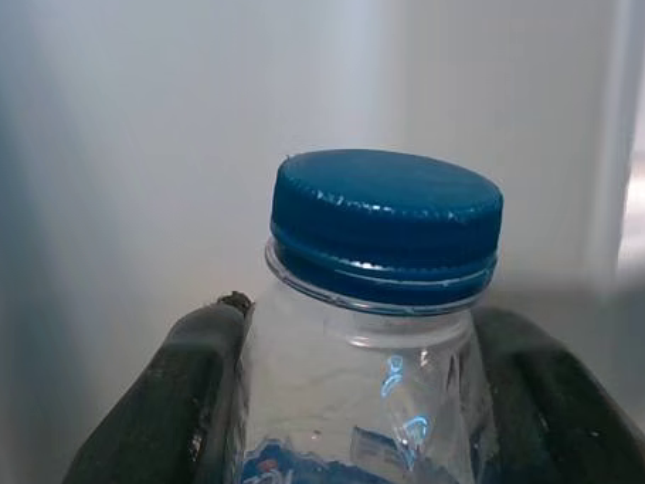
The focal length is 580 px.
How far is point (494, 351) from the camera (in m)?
0.077
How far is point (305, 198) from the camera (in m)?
0.068
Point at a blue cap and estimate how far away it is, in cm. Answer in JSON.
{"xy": [389, 222], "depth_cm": 6.6}
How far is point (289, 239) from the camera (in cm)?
7.3
